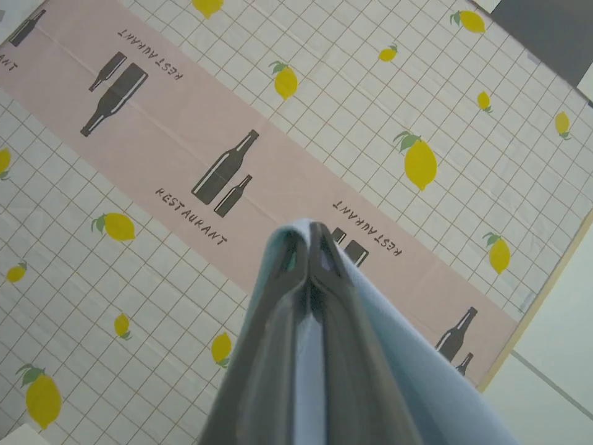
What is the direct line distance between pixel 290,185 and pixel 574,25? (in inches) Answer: 29.3 inches.
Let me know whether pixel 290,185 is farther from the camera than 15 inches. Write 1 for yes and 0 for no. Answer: 1
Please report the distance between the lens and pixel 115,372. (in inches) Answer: 21.9 inches.
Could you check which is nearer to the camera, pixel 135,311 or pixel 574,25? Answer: Pixel 135,311.
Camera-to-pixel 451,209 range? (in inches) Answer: 23.4 inches.
